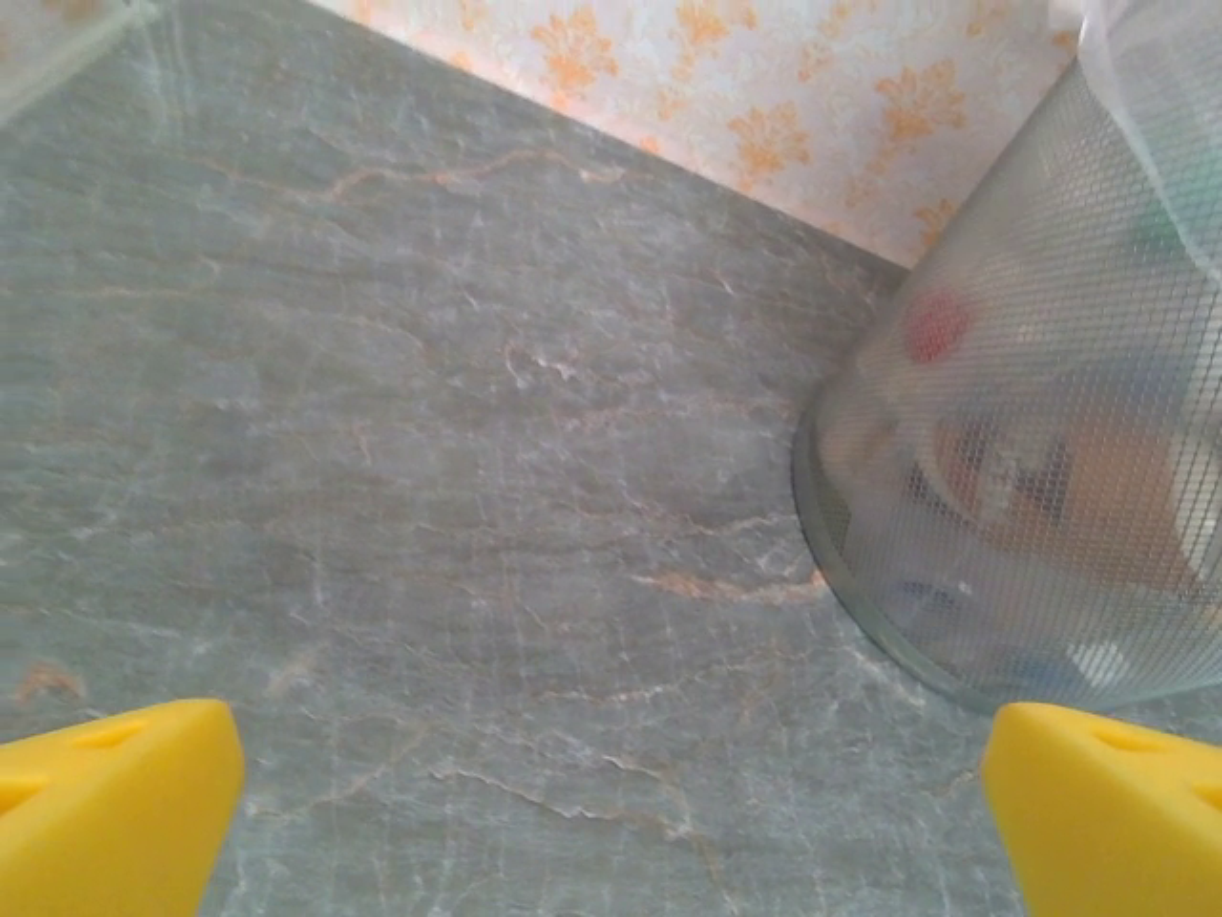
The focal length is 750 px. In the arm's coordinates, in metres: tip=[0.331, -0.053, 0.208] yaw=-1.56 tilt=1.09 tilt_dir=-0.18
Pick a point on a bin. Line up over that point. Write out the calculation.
Bin: pixel (860, 554)
Spot straight below the gripper: (411, 886)
Gap right in the picture ≈ 0.186 m
Gap up in the picture ≈ 0.140 m
Picture right, in the arm's axes = (cos(yaw), sin(yaw)) = (cos(-1.56), sin(-1.56)) = (0.011, -1.000)
Picture up, in the arm's axes = (-sin(yaw), cos(yaw)) = (1.000, 0.011)
Move = gap right × picture right + gap up × picture up = 0.186 × (0.011, -1.000) + 0.140 × (1.000, 0.011) = (0.142, -0.184) m
New position = tip + move = (0.331, -0.053) + (0.142, -0.184) = (0.473, -0.237) m
Distance to move = √(0.142² + (-0.184)²) = 0.232 m
Lined up before moving (within 0.02 m)? 0.232 ≥ 0.02, so no
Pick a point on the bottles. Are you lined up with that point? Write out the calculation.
Bottles: pixel (1108, 478)
Spot straight below the gripper: (411, 886)
Gap right in the picture ≈ 0.194 m
Gap up in the picture ≈ 0.111 m
Picture right, in the arm's axes = (cos(yaw), sin(yaw)) = (cos(-1.56), sin(-1.56)) = (0.011, -1.000)
Picture up, in the arm's axes = (-sin(yaw), cos(yaw)) = (1.000, 0.011)
Move = gap right × picture right + gap up × picture up = 0.194 × (0.011, -1.000) + 0.111 × (1.000, 0.011) = (0.113, -0.193) m
New position = tip + move = (0.331, -0.053) + (0.113, -0.193) = (0.444, -0.246) m
Distance to move = √(0.113² + (-0.193)²) = 0.224 m
Lined up (within 0.02 m)? 0.224 ≥ 0.02, so no
